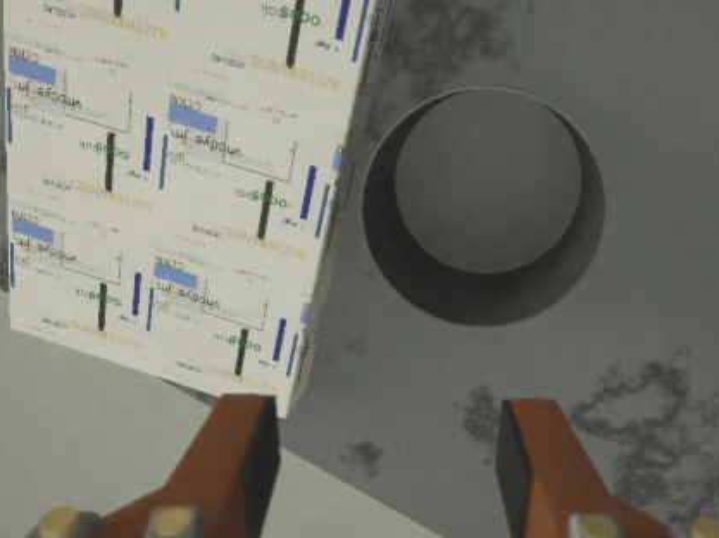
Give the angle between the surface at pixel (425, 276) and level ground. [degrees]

87°

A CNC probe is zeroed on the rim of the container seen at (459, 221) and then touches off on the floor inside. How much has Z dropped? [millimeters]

54 millimetres

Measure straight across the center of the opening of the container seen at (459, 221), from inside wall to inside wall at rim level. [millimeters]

83 millimetres

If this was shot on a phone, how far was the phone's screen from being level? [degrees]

23°

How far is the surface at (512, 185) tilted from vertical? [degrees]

90°

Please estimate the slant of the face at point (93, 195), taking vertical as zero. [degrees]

90°

